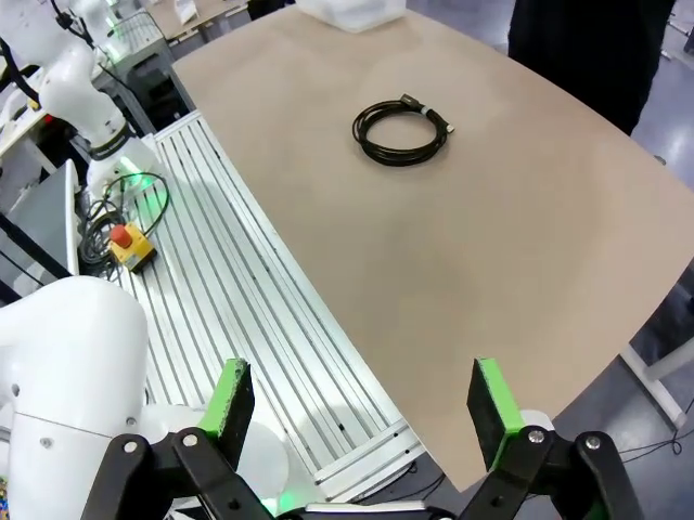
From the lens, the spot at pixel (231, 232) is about 30.2 inches away.
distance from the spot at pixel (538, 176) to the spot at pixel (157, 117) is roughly 86.0 inches
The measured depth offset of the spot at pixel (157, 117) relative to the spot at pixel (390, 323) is 61.5 inches.
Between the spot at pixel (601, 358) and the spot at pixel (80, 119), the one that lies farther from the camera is the spot at pixel (80, 119).
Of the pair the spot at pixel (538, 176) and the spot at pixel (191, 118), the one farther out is the spot at pixel (191, 118).
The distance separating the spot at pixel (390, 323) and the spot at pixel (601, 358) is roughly 10.3 inches.
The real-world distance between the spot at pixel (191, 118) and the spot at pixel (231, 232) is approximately 19.8 inches.
